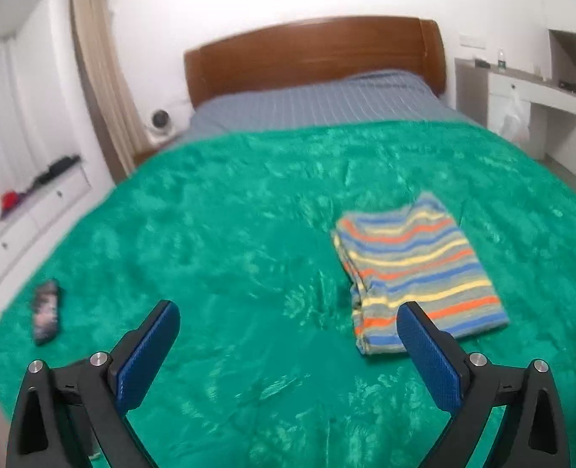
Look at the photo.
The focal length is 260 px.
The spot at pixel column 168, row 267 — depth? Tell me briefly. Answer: About 379 mm.
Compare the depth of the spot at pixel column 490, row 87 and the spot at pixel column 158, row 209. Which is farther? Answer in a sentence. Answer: It's the spot at pixel column 490, row 87.
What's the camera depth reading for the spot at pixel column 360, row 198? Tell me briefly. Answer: Roughly 454 mm.
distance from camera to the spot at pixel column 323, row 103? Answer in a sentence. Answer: It's roughly 1161 mm from the lens.
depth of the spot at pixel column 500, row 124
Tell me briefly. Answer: Somewhere near 1070 mm.
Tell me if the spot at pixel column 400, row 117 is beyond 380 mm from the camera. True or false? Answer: true
